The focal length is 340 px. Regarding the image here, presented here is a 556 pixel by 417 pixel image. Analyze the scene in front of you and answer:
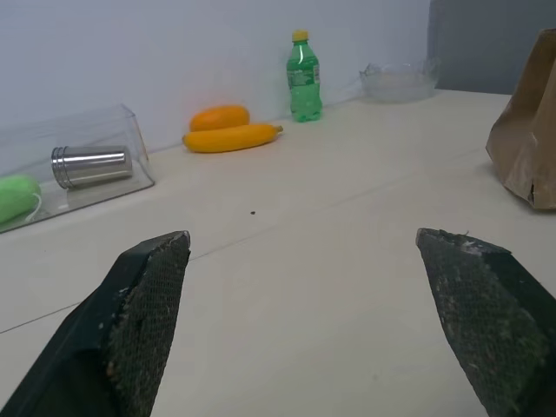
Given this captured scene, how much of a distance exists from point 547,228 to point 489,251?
0.246m

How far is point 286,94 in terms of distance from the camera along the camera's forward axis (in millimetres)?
714

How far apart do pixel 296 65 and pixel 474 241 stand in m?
0.621

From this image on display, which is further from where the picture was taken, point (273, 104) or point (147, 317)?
point (273, 104)

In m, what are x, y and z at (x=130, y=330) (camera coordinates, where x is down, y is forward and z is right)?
(0.023, 0.064, -0.027)

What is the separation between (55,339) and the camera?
61mm

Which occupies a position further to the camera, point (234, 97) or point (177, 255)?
point (234, 97)

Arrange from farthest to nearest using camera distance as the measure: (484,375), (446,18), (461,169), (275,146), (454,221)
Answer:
(446,18) → (275,146) → (461,169) → (454,221) → (484,375)

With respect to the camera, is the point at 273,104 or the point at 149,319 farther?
the point at 273,104

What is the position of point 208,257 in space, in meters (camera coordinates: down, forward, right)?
(0.039, 0.286, -0.057)

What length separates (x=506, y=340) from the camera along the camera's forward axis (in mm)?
65

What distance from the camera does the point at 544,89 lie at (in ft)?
0.885

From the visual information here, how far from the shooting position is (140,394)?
68mm

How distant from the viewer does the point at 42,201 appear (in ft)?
1.341

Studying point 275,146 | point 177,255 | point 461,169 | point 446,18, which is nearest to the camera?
point 177,255

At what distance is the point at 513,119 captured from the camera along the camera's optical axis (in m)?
0.304

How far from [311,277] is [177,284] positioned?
163 mm

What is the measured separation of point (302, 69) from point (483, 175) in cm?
39.3

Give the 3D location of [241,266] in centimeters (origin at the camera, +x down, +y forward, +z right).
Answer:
(4.4, 26.9, -2.8)

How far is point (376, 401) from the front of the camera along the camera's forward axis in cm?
14.9

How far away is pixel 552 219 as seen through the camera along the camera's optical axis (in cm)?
26.9

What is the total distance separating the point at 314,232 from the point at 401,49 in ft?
2.324
